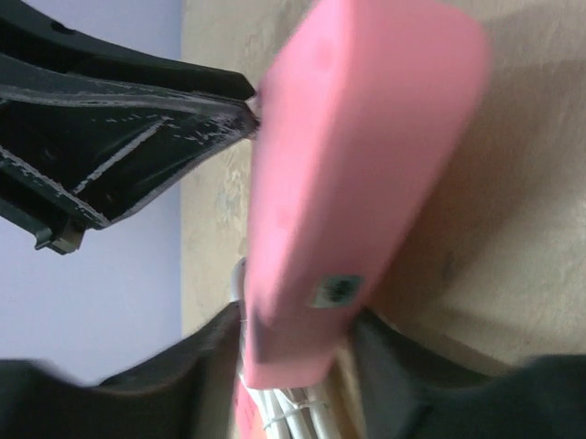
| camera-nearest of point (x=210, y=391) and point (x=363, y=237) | point (x=210, y=391) |
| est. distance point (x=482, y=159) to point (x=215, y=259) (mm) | 317 |
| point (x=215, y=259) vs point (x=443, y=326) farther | point (x=215, y=259) |
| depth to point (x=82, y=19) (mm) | 494 |
